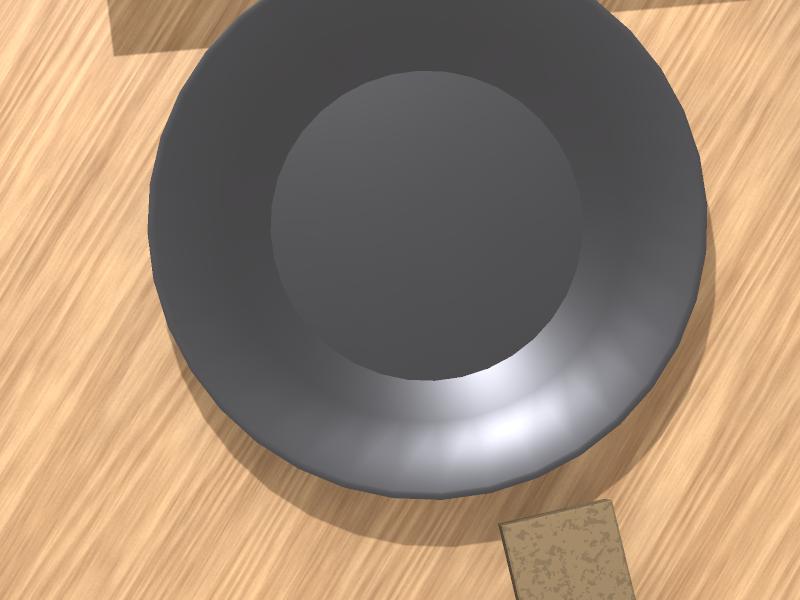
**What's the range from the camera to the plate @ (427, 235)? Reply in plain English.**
I'd say 73.5 cm.

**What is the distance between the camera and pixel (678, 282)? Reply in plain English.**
Its depth is about 71.7 cm.

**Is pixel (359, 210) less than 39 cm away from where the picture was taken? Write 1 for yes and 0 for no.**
0

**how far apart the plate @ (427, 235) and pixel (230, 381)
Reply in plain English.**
That's roughly 9.9 cm.

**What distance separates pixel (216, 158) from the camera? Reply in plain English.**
Roughly 72.8 cm.

